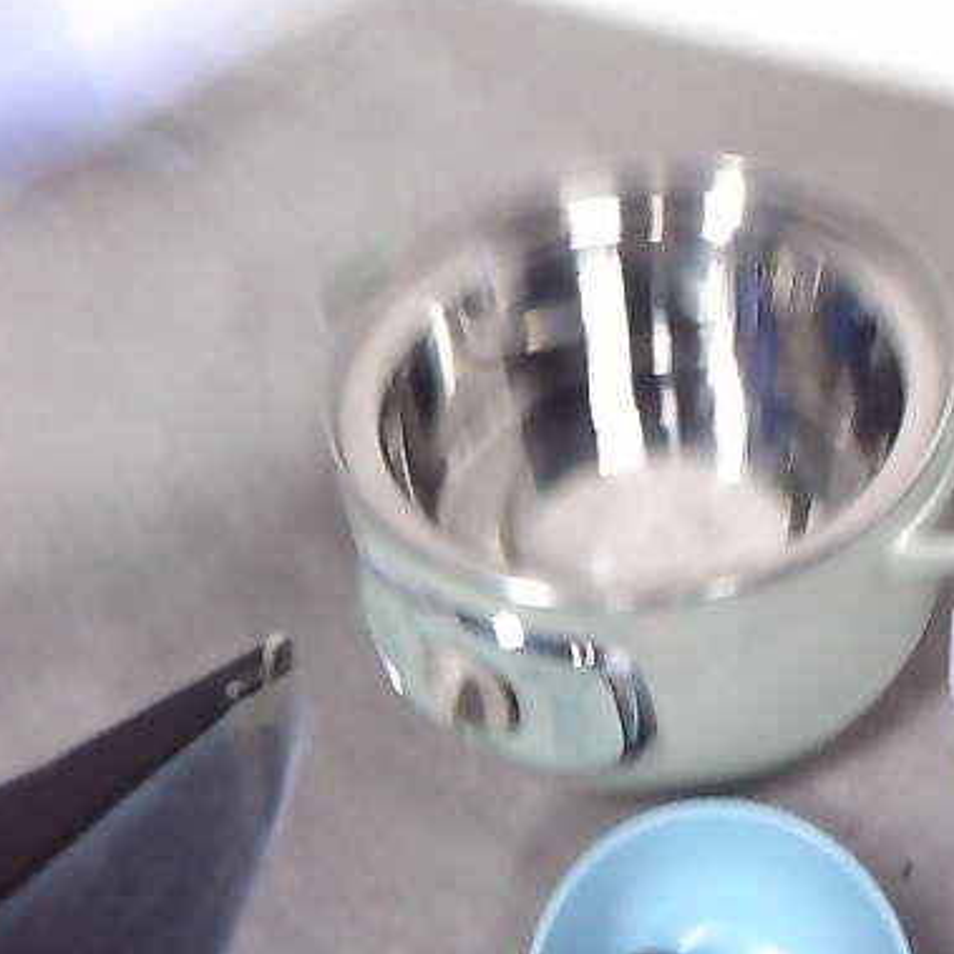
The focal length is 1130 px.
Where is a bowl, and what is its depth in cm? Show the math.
Position in the image: (821, 932)
Edge pixels: (537, 927), (902, 927)
Size in the image = 902 - 537 = 365 px
Real size ≈ 11.7 cm
Depth = focal length · real size / size in the image = 1130 · 11.7 / 365 = 36.2 cm
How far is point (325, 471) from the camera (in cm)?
59.4
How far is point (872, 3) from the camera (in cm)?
78.5
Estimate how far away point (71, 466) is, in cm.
61.3
